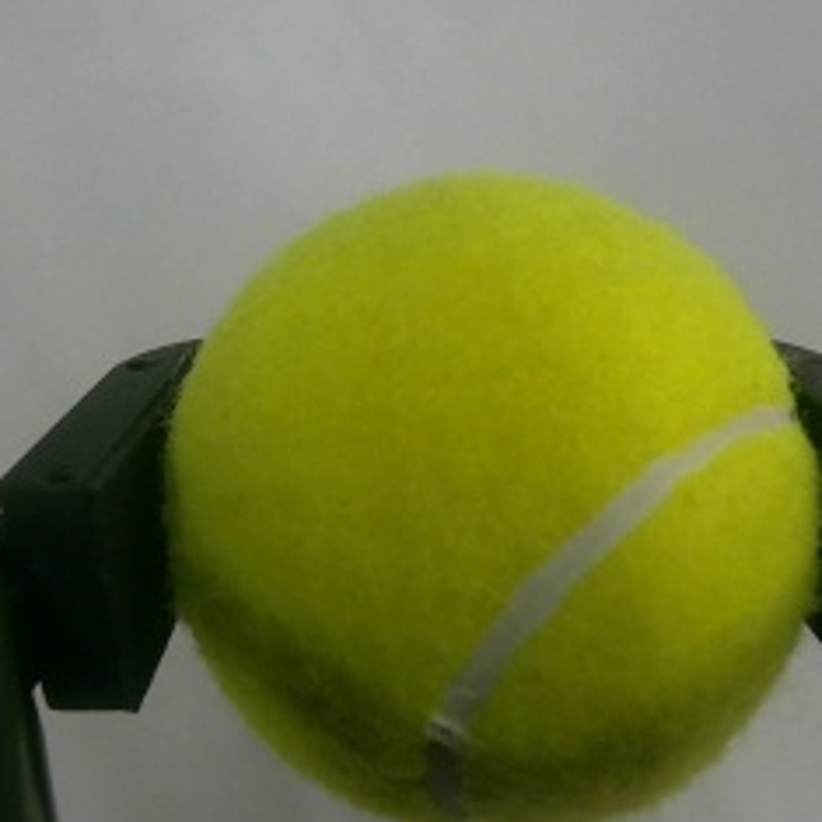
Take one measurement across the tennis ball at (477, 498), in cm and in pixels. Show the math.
Physical size ≈ 6.6 cm
Edges: (169, 498), (816, 498)
Apparent size = 816 - 169 = 647 px
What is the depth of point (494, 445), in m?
0.064
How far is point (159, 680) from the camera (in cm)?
16.2
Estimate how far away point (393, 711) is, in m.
0.065
